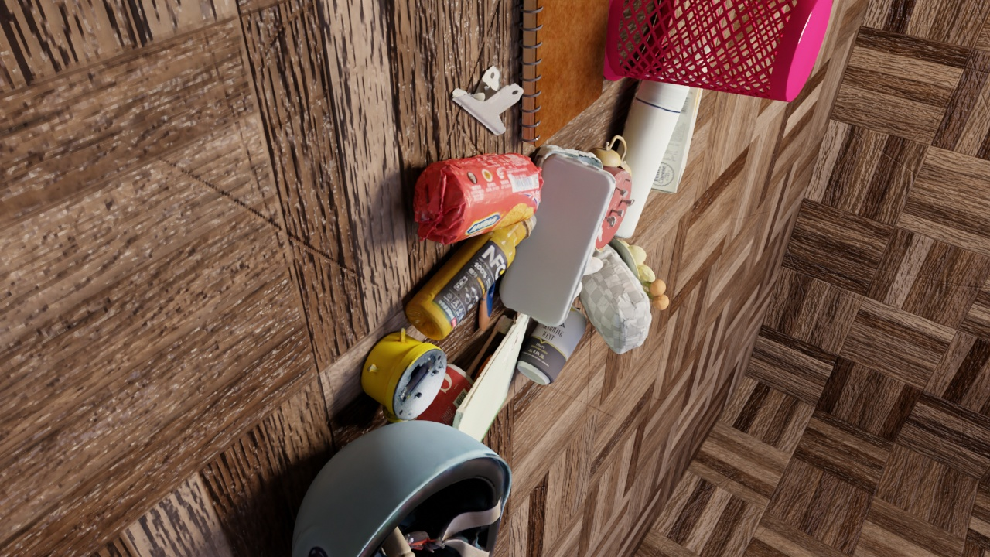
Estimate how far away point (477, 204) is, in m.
0.664
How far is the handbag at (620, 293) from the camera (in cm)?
103.7
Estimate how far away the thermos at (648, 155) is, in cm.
101.7
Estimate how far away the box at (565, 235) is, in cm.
84.9
